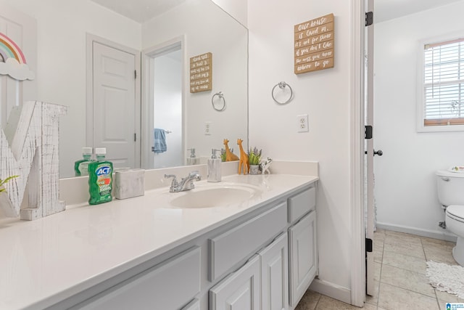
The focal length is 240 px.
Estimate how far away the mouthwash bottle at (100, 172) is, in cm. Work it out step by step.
Endpoints: (100, 148), (100, 203)
Actual size ≈ 20.4 cm
Size in pixels = 203 − 148 = 55 px
Depth = focal length × actual size ÷ size in pixels = 240 × 20.4 ÷ 55 = 89.0 cm
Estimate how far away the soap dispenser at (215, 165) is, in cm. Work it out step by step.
Endpoints: (214, 148), (214, 182)
Actual size ≈ 20.2 cm
Size in pixels = 182 − 148 = 34 px
Depth = focal length × actual size ÷ size in pixels = 240 × 20.2 ÷ 34 = 142.6 cm
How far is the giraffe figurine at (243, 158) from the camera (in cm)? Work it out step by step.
Endpoints: (242, 139), (243, 174)
Actual size ≈ 25.8 cm
Size in pixels = √((243 − 242)² + (174 − 139)²) = 35 px
Depth = focal length × actual size ÷ size in pixels = 240 × 25.8 ÷ 35 = 176.9 cm
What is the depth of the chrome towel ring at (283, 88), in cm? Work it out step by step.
Endpoints: (282, 81), (282, 105)
Actual size ≈ 17.1 cm
Size in pixels = 105 − 81 = 24 px
Depth = focal length × actual size ÷ size in pixels = 240 × 17.1 ÷ 24 = 171.0 cm
